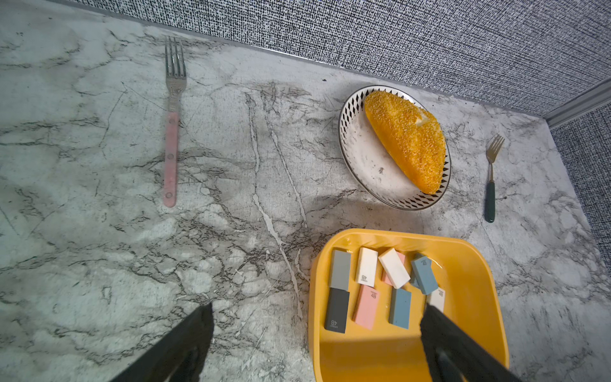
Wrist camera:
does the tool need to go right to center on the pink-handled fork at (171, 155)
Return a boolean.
False

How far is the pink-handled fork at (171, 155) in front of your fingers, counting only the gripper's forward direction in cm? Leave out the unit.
18.3

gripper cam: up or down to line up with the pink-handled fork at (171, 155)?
up

